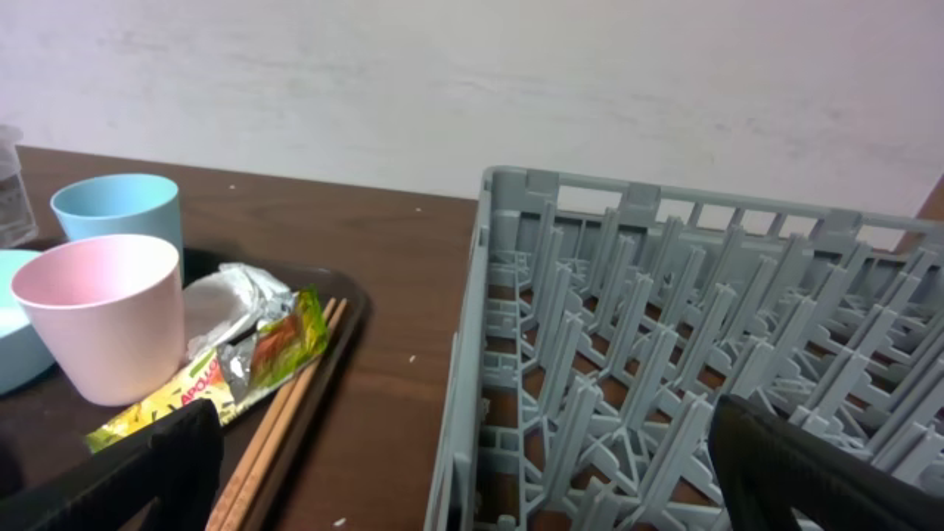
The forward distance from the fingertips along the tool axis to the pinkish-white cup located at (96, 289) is 0.18 m.
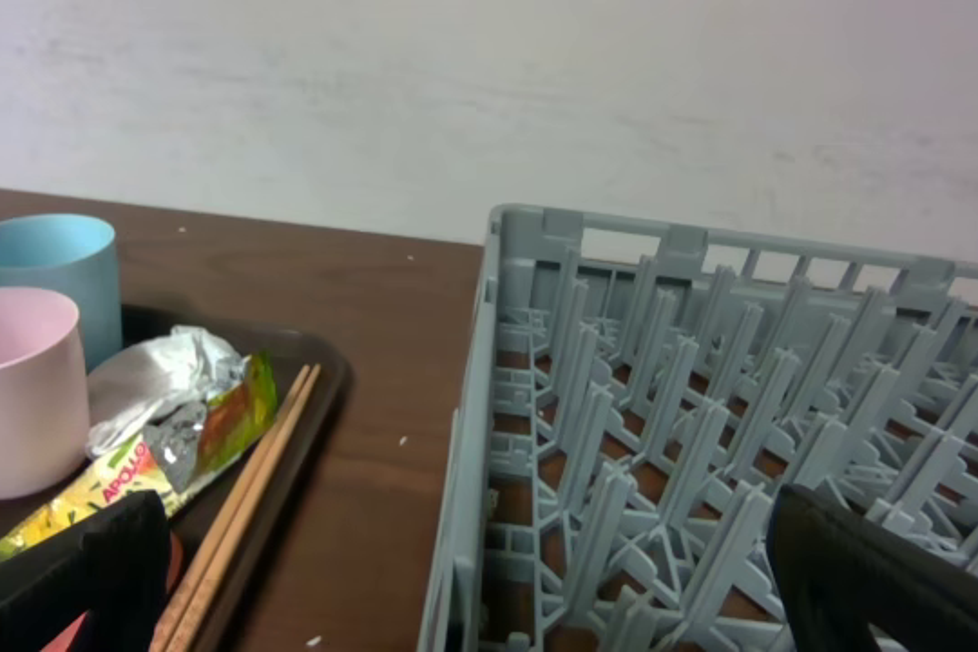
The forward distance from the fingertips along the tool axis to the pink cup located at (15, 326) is 0.19 m.
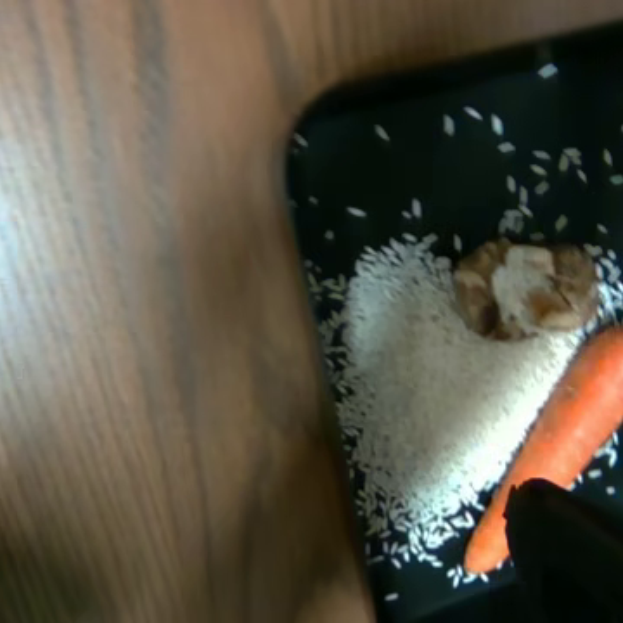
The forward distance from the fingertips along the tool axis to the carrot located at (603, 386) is 0.13 m.
